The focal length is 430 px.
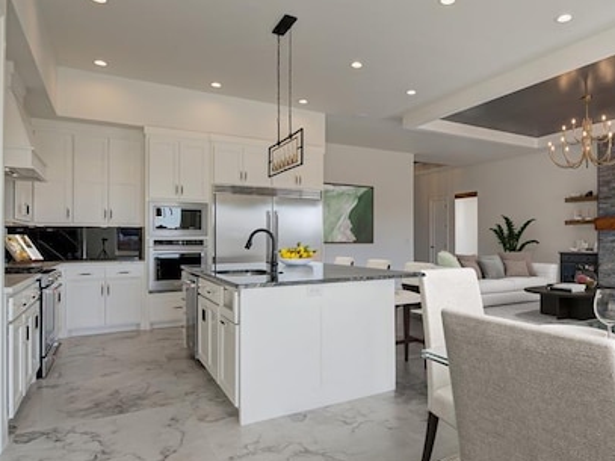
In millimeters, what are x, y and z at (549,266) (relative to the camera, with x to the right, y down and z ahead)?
(3797, 567, 6268)

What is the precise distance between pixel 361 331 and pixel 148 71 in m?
3.83

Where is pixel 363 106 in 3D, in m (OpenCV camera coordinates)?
(0.79, -1.67, 5.86)

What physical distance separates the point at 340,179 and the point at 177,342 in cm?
456

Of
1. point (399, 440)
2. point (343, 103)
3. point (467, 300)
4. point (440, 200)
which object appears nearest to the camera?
point (467, 300)

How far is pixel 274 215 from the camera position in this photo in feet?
19.5

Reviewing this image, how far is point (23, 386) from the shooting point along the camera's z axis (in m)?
2.98

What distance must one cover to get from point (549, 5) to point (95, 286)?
5285mm

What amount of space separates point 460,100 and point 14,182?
16.5ft

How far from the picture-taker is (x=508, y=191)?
28.1 feet

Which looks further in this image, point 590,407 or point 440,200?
point 440,200

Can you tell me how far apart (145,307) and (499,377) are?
5.19 metres

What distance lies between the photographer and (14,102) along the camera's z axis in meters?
3.57

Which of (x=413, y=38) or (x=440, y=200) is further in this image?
(x=440, y=200)

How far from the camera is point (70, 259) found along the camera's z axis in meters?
5.47

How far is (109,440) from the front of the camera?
251 cm

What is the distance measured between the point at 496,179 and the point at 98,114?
7304 millimetres

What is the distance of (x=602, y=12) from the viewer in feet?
10.6

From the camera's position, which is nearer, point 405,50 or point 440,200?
point 405,50

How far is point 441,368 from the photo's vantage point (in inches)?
71.4

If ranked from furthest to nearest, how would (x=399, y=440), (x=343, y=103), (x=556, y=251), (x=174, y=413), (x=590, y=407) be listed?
(x=556, y=251) > (x=343, y=103) > (x=174, y=413) > (x=399, y=440) > (x=590, y=407)

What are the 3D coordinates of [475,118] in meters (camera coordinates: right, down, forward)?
(2.52, -1.67, 6.19)

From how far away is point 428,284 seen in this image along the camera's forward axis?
1.82 m
